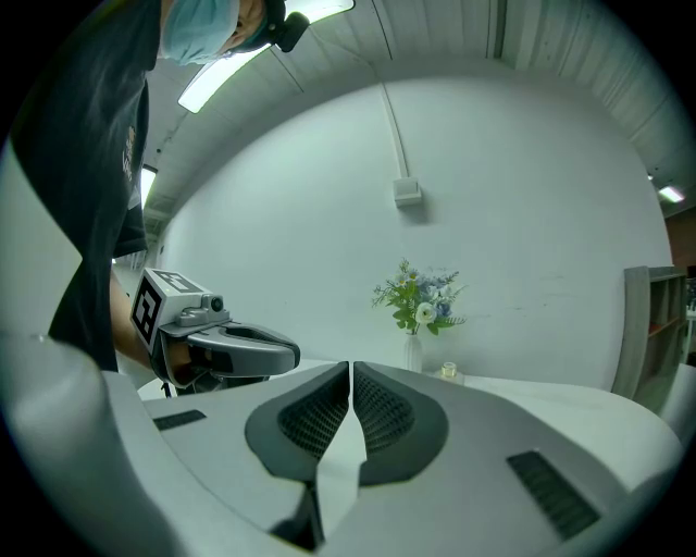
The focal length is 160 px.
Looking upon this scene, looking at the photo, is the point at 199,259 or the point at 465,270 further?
the point at 199,259

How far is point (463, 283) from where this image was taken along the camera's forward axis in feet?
1.502

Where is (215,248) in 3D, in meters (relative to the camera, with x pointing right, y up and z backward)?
(-1.010, 0.230, -1.036)

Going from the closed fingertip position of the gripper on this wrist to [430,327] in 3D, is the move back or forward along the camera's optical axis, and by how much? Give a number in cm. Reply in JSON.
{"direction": "forward", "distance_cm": 24.6}

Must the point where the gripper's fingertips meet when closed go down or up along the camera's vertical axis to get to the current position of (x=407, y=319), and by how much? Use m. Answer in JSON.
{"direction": "down", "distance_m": 0.043}

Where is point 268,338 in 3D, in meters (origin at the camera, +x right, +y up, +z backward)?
(-0.096, -0.072, -0.178)

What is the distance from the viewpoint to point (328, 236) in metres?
0.656

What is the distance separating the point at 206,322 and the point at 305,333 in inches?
21.83

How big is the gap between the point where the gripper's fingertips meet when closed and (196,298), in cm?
17.8

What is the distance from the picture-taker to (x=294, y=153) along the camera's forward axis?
0.801m

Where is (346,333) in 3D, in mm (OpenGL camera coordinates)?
(-10, -207, -602)

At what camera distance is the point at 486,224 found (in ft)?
1.445

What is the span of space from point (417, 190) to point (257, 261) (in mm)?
822

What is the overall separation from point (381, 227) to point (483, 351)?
1.795ft

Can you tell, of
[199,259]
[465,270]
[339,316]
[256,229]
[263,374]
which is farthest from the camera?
[199,259]

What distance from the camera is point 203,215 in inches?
48.00

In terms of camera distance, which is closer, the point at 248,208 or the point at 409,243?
the point at 409,243

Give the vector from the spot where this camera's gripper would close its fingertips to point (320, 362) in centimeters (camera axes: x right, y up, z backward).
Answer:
(-11.0, -28.9, -51.3)

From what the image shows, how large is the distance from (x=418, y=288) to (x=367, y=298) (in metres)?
0.225

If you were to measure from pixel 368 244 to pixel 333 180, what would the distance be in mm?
358

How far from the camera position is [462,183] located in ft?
1.551

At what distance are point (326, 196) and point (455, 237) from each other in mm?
542

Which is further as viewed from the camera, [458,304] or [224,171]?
[224,171]

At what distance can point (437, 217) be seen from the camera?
0.502 meters

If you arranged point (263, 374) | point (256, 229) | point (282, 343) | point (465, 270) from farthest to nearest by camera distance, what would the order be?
point (256, 229) > point (465, 270) > point (282, 343) > point (263, 374)

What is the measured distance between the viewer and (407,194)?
1.635 feet

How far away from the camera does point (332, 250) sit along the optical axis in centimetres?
64.6
